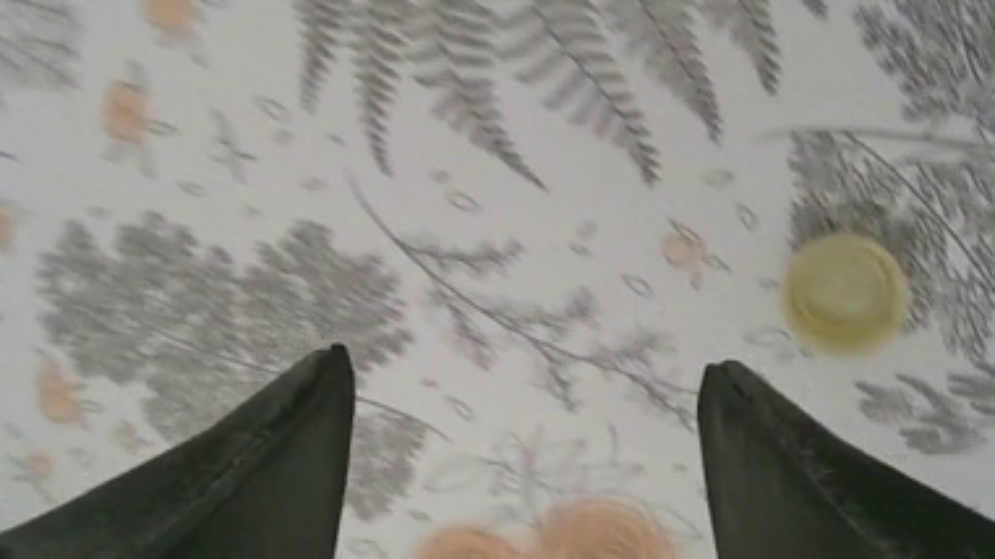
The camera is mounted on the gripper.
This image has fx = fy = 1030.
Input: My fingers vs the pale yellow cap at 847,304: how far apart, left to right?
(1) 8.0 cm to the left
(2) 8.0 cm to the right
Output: 2
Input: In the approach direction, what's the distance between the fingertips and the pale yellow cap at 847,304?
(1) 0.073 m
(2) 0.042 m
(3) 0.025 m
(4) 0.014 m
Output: 1
